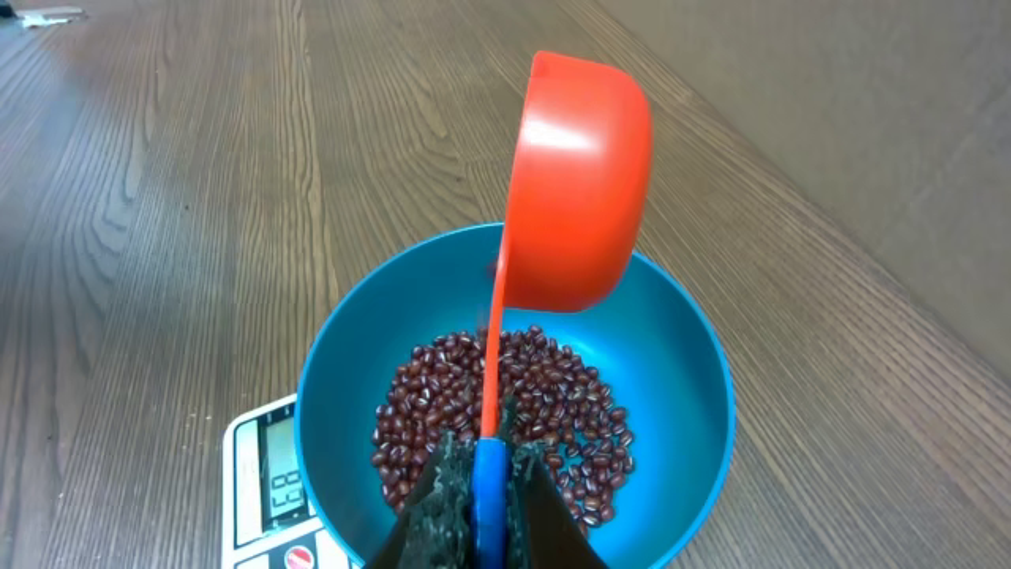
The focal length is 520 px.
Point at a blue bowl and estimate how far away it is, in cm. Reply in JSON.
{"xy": [643, 337], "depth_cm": 24.7}
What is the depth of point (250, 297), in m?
0.367
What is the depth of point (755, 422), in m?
0.290
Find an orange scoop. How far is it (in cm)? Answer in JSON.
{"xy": [585, 147], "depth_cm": 10.1}
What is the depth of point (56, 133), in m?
0.524
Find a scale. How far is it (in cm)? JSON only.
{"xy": [275, 538], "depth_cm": 24.5}
